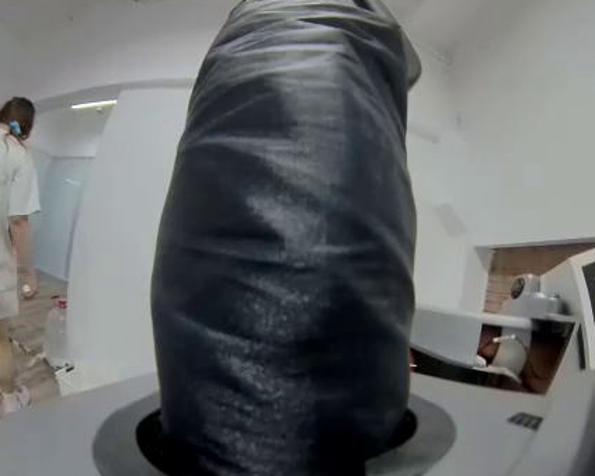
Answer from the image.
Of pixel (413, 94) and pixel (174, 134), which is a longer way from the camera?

pixel (413, 94)

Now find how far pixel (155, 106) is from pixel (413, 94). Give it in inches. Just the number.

74.4

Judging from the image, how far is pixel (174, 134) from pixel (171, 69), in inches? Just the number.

22.9

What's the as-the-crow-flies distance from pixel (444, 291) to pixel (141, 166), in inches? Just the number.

84.1

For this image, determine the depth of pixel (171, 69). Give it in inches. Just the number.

46.7

